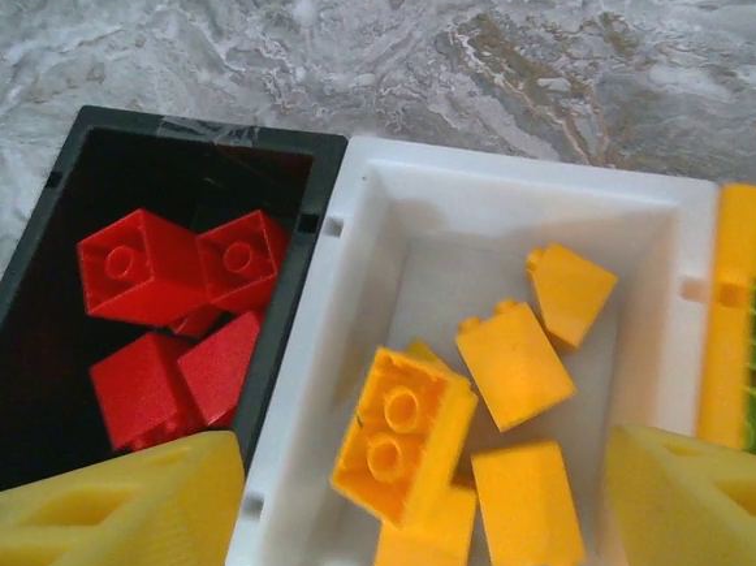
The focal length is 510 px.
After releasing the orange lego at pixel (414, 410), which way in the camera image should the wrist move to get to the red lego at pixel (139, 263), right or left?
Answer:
left
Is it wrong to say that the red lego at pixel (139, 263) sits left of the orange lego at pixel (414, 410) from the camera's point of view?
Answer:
no
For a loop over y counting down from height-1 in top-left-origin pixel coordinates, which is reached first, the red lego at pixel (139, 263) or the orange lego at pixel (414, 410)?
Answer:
the orange lego
